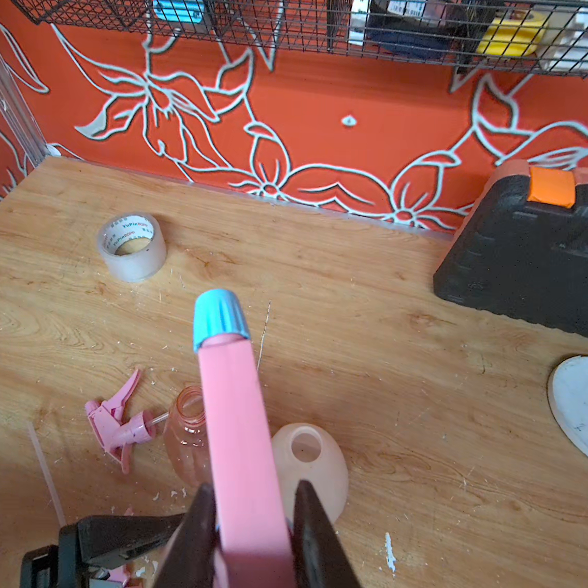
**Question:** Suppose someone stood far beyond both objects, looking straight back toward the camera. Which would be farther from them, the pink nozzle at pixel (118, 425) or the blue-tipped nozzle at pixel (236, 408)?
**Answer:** The blue-tipped nozzle.

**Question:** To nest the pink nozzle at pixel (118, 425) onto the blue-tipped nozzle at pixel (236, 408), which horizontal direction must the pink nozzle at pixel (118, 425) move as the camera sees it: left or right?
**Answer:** Right.

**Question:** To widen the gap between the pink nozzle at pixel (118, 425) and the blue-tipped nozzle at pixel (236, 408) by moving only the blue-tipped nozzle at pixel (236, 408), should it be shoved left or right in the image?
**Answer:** Right.

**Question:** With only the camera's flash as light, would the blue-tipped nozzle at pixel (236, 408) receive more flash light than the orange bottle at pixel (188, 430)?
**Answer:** Yes.

